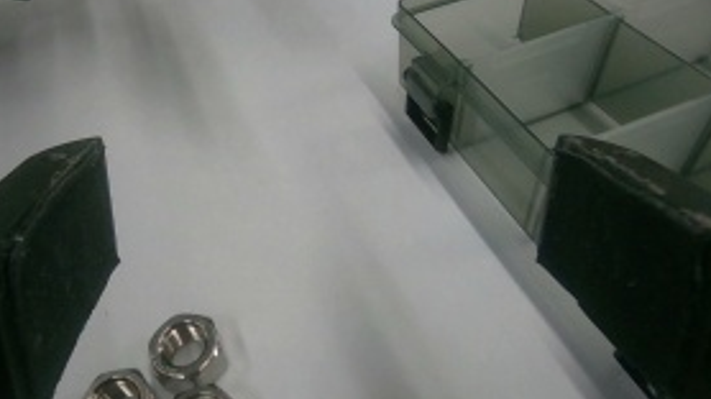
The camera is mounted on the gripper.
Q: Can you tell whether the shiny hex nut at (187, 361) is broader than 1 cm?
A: yep
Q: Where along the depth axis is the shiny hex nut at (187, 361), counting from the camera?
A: about 17.6 cm
